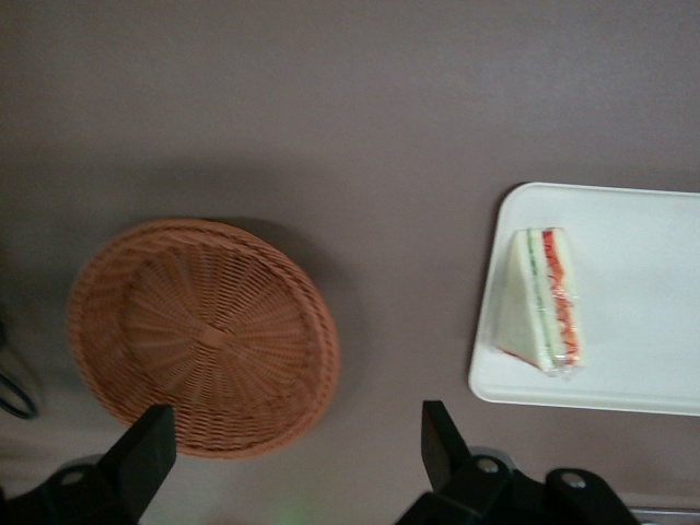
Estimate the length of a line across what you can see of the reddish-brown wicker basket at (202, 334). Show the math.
Actual size ~ 28.9 cm
Opposite edges: (79, 277), (332, 399)
Size in pixels = sqrt((332 - 79)**2 + (399 - 277)**2) = 281 px
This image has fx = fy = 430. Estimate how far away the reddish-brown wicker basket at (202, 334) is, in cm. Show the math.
Depth = focal length * actual size / size in pixels = 430 * 28.9 / 281 = 44.2 cm
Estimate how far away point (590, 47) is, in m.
0.387
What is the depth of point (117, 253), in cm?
42.0
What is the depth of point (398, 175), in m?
0.434
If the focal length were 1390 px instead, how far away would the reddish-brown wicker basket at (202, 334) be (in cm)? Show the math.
Depth = focal length * actual size / size in pixels = 1390 * 28.9 / 281 = 143.0 cm
